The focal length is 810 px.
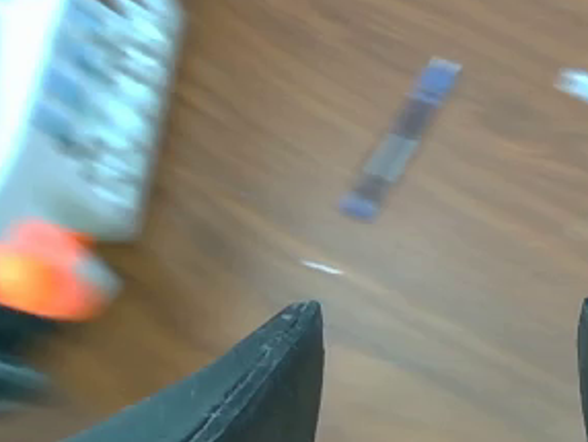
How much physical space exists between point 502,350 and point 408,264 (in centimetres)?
7.6

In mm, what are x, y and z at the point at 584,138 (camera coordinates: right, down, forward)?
(175, -50, 467)

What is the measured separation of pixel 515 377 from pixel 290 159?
7.81 inches

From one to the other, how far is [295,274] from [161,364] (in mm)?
92

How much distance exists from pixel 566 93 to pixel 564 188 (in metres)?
0.066

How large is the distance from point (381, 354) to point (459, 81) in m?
0.183

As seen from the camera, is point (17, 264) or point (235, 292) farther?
point (235, 292)

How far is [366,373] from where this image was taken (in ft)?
1.476

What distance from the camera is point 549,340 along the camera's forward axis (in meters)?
0.424

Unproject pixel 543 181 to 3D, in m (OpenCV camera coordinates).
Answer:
(0.147, -0.023, 0.463)

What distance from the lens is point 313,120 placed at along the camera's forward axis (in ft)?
1.740

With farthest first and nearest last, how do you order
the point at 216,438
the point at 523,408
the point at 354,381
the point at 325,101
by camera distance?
the point at 325,101 > the point at 354,381 > the point at 523,408 > the point at 216,438

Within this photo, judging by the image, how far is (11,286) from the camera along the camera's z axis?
214 mm

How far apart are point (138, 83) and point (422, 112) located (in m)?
0.180

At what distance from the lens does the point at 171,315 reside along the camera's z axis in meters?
0.503

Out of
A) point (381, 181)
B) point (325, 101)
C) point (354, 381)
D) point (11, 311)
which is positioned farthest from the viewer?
point (325, 101)

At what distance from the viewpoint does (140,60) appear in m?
0.543

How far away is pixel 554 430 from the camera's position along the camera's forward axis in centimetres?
40.5

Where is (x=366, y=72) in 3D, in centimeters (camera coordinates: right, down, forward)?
(4.9, -9.7, 53.4)

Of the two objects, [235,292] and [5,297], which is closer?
[5,297]

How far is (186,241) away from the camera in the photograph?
1.711 feet

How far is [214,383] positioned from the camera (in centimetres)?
10.4

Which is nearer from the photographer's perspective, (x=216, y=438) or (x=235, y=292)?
(x=216, y=438)
